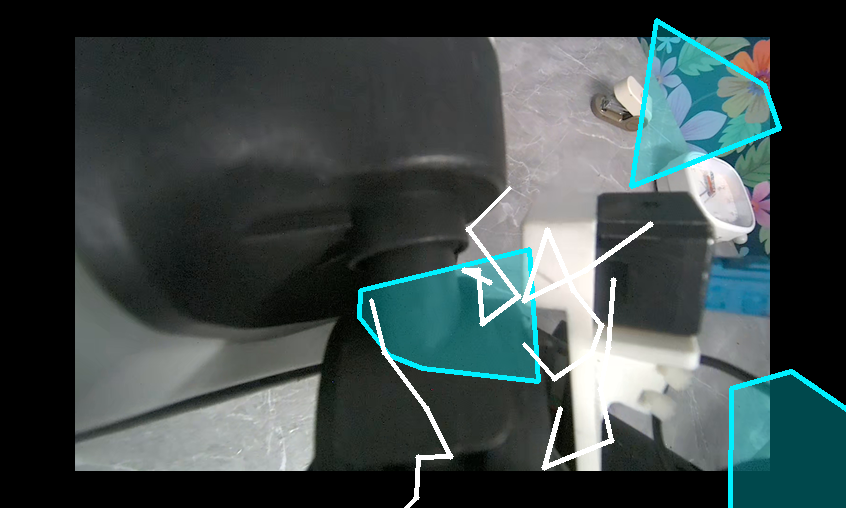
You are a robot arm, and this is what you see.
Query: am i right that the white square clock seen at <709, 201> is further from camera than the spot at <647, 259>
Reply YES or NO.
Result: YES
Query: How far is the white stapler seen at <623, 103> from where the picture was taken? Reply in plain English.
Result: The white stapler seen at <623, 103> has a depth from the camera of 34.3 cm.
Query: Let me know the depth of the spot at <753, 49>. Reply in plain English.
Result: Looking through the camera, the spot at <753, 49> is about 33.4 cm away.
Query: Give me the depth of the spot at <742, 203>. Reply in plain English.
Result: The distance from the camera to the spot at <742, 203> is 32.4 cm.
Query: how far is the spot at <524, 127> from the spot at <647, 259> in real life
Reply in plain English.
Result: The estimated distance from the spot at <524, 127> to the spot at <647, 259> is 29.1 cm.
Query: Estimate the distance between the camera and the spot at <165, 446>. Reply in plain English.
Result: The spot at <165, 446> is at a depth of 22.6 cm.
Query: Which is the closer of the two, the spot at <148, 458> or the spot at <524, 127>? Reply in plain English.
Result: In the depth comparison of the spot at <148, 458> and the spot at <524, 127>, the closer one is the spot at <148, 458>.
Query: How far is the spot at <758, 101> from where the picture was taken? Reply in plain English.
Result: In this image, the depth of the spot at <758, 101> is roughly 34.4 cm.
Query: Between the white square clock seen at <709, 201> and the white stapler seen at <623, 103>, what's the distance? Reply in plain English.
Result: Taking depth into account, the white square clock seen at <709, 201> and the white stapler seen at <623, 103> are 13.8 cm apart.
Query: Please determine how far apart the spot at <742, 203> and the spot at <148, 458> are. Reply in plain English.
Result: The spot at <148, 458> lies at a distance from the spot at <742, 203> of about 56.7 cm.
